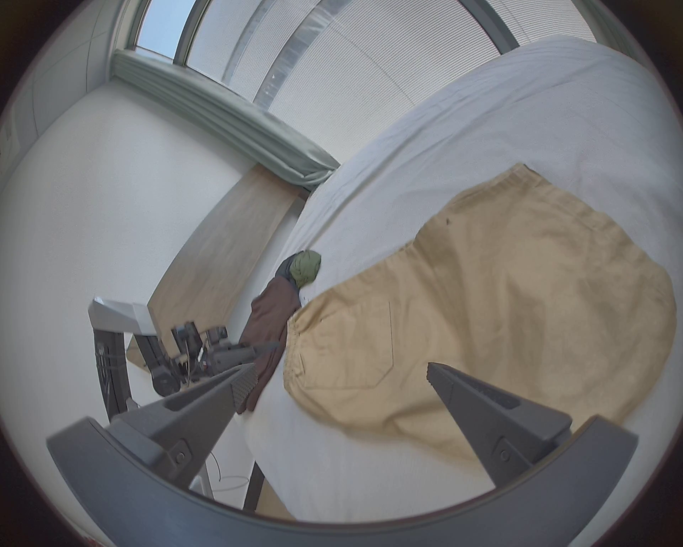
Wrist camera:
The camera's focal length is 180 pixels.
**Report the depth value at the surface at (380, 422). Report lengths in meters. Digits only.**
0.142

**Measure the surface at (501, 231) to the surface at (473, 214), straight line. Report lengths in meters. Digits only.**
0.038

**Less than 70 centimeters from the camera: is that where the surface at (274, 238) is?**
nope

